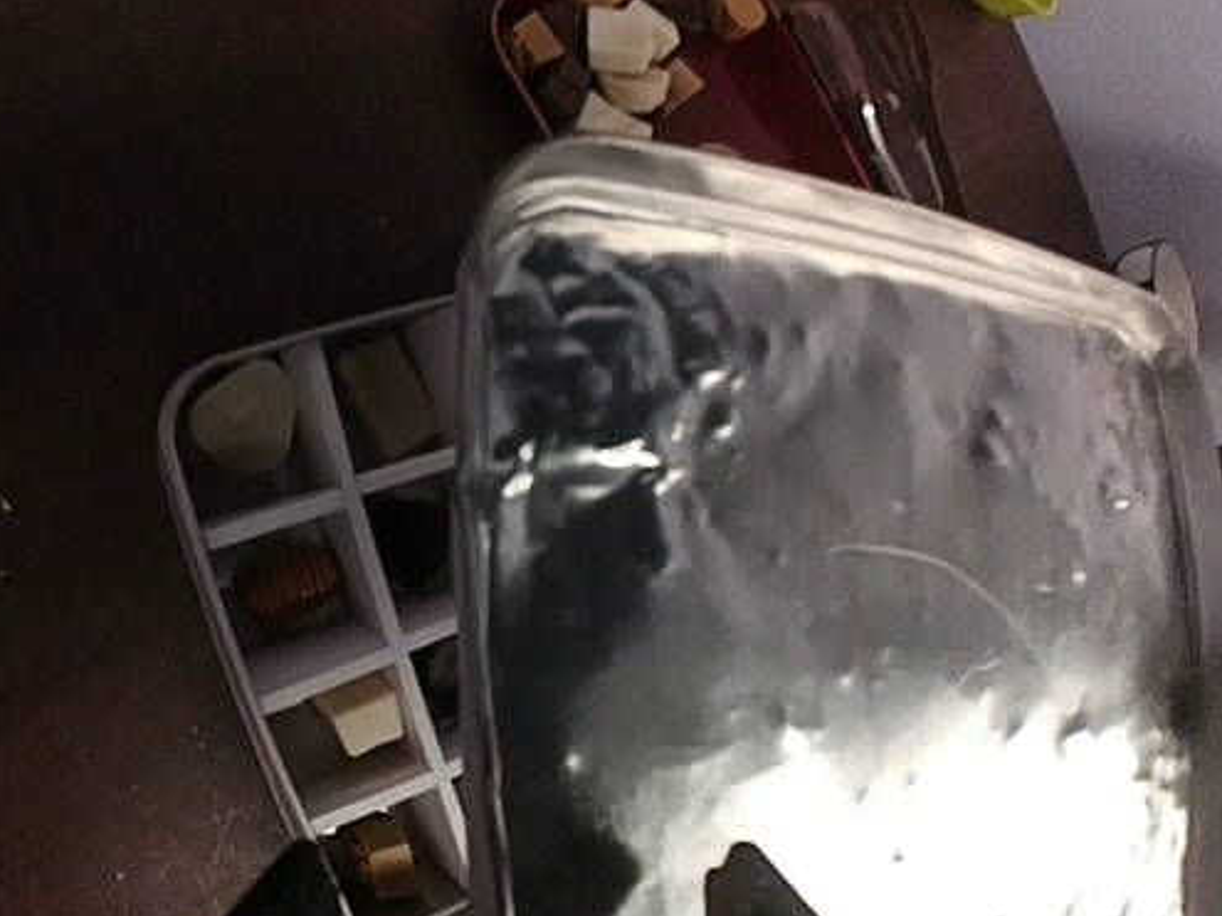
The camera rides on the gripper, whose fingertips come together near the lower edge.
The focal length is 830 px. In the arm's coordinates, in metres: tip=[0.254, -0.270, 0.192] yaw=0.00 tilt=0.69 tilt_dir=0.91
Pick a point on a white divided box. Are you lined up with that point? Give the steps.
White divided box: pixel (386, 628)
Spot straight below the gripper: (299, 693)
Gap right in the image: about 0.025 m
Gap up in the image: about 0.017 m
Image right, in the arm's axes = (cos(yaw), sin(yaw)) = (cos(0.00), sin(0.00)) = (1.000, 0.000)
Image up, in the arm's axes = (-sin(yaw), cos(yaw)) = (0.000, 1.000)
Move = gap right * image right + gap up * image up = 0.025 * (1.000, 0.000) + 0.017 * (0.000, 1.000) = (0.025, 0.017) m
Target = tip + move = (0.254, -0.270) + (0.025, 0.017) = (0.279, -0.253) m
Distance to move = sqrt(0.025^2 + 0.017^2) = 0.030 m
Lined up (within 0.02 m)? 0.030 >= 0.02, so no
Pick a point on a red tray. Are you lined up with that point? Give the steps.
Red tray: pixel (759, 107)
Spot straight below the gripper: (299, 693)
Gap right in the image: about 0.219 m
Gap up in the image: about 0.249 m
Image right, in the arm's axes = (cos(yaw), sin(yaw)) = (cos(0.00), sin(0.00)) = (1.000, 0.000)
Image up, in the arm's axes = (-sin(yaw), cos(yaw)) = (0.000, 1.000)
Move = gap right * image right + gap up * image up = 0.219 * (1.000, 0.000) + 0.249 * (0.000, 1.000) = (0.219, 0.249) m
Target = tip + move = (0.254, -0.270) + (0.219, 0.249) = (0.473, -0.021) m
Distance to move = sqrt(0.219^2 + 0.249^2) = 0.332 m
Lined up (within 0.02 m)? 0.332 >= 0.02, so no
